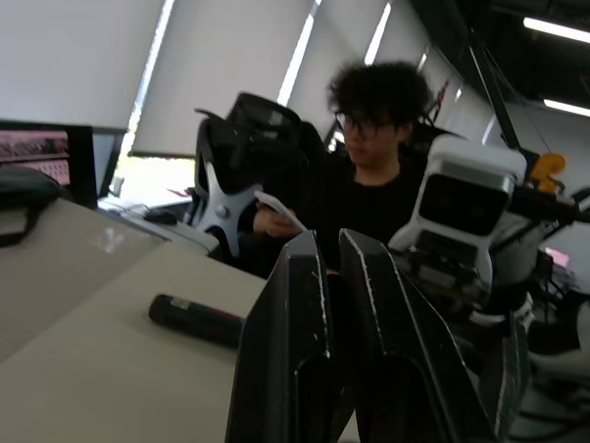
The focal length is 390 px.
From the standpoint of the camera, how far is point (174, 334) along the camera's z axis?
0.45 meters

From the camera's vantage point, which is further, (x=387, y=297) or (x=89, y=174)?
(x=89, y=174)

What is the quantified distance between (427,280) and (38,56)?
1.09 meters

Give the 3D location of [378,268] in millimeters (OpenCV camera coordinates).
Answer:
(16, 9, 73)

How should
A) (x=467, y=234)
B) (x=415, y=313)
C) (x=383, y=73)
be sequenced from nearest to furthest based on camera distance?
(x=415, y=313) → (x=467, y=234) → (x=383, y=73)

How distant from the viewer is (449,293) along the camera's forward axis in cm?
21.2

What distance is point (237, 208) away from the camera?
57.16 inches

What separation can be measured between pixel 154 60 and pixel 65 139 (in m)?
0.56

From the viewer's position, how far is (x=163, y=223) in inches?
46.83

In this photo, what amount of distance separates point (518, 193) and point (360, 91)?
0.73 meters

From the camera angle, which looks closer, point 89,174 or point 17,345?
point 17,345

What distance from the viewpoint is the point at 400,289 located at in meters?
0.07

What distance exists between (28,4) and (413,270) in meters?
1.08

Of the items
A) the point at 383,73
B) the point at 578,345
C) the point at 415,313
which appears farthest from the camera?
the point at 383,73

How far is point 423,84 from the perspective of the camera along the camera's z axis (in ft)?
2.92

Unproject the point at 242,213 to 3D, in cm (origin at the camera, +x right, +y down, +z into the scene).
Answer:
(-19.4, -3.2, 144.6)

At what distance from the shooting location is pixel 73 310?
42.7cm

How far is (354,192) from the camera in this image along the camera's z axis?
41.53 inches

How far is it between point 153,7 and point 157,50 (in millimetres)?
143

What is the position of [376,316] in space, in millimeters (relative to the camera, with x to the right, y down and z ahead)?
(13, 15, 63)

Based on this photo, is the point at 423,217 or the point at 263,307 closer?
the point at 263,307

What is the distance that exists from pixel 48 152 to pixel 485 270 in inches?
38.51

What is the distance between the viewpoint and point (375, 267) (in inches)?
2.88
